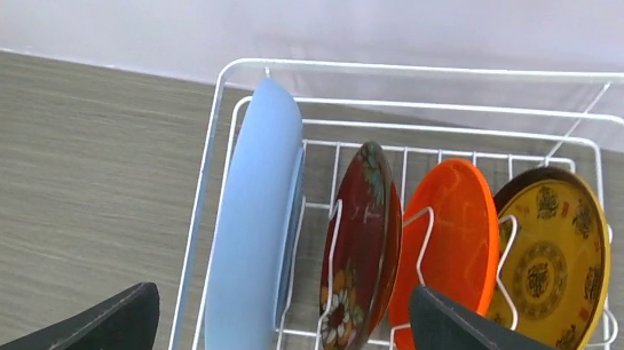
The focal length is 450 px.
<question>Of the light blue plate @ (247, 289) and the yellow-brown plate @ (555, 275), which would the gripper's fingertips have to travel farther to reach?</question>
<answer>yellow-brown plate</answer>
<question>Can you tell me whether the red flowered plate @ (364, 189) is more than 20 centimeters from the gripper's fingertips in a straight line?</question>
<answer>No.</answer>
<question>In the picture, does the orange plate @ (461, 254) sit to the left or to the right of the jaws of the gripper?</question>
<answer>right</answer>
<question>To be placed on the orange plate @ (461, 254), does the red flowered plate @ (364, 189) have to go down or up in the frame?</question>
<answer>down</answer>
